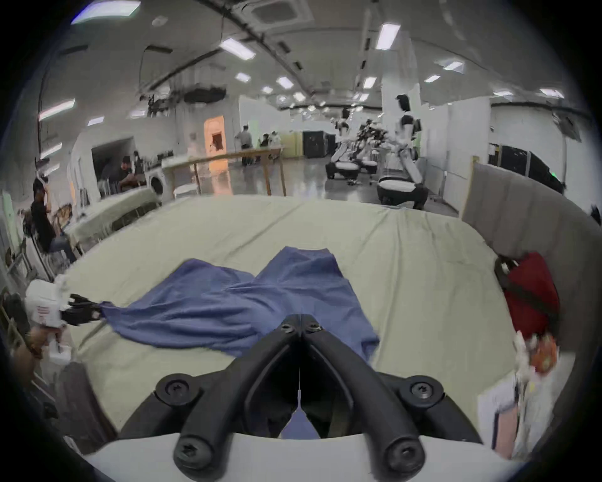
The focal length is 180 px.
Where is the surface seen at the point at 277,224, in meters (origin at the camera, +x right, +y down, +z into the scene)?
(-0.091, -0.063, 0.680)

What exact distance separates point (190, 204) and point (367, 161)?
4.330 meters

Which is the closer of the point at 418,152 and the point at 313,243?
the point at 313,243

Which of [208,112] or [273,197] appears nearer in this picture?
[273,197]

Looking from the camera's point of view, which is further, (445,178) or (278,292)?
(445,178)

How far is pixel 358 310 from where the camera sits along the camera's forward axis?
0.316 metres

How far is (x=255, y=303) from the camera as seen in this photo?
0.344 meters

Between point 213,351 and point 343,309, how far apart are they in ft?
0.836

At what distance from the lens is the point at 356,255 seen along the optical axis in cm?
49.6

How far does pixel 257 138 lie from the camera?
6.508 meters

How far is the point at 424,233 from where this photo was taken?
0.604m

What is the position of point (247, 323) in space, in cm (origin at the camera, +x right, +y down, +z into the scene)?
(-10.1, 15.3, 30.1)

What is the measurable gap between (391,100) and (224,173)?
5942mm

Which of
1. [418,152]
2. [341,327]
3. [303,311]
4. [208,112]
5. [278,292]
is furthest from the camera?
[208,112]

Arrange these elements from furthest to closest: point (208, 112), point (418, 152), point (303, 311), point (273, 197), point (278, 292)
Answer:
point (208, 112)
point (418, 152)
point (273, 197)
point (278, 292)
point (303, 311)

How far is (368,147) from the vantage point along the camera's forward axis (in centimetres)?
413.8

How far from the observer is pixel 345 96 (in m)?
5.459

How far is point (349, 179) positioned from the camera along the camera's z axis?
325.2 cm

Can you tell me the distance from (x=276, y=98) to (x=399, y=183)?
6.937 metres

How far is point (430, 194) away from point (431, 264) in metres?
3.189

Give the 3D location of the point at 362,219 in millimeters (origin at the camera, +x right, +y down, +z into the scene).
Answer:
(263, -94, 724)

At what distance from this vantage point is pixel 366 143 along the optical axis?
403.1 centimetres

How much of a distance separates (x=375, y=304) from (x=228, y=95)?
336.40 inches
